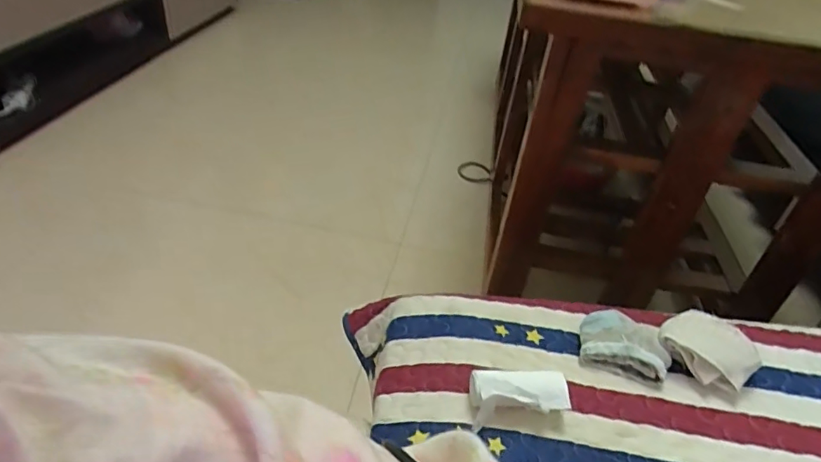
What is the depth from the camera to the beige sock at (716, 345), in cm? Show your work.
Opposite edges: (667, 319), (740, 390)
True size parallel to the image plane ≈ 10.8 cm
Size in pixels = √((740 − 667)² + (390 − 319)²) = 102 px
Focal length ≈ 540 px
Depth = focal length × true size ÷ size in pixels = 540 × 10.8 ÷ 102 = 57.2 cm
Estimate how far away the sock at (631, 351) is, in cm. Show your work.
Opposite edges: (578, 330), (671, 357)
True size parallel to the image plane ≈ 10.5 cm
Size in pixels = √((671 − 578)² + (357 − 330)²) = 97 px
Depth = focal length × true size ÷ size in pixels = 540 × 10.5 ÷ 97 = 58.5 cm
